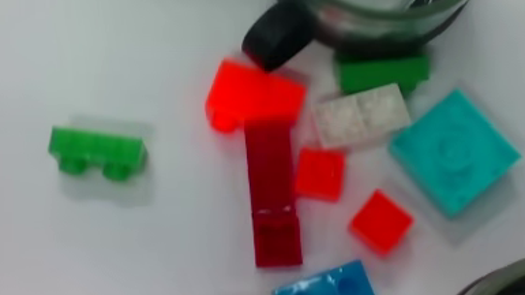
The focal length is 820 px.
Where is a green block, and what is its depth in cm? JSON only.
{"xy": [79, 149], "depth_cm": 28.2}
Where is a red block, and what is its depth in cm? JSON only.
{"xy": [382, 223], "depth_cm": 27.7}
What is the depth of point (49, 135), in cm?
29.5
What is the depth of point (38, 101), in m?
0.30
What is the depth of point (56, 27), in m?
0.31
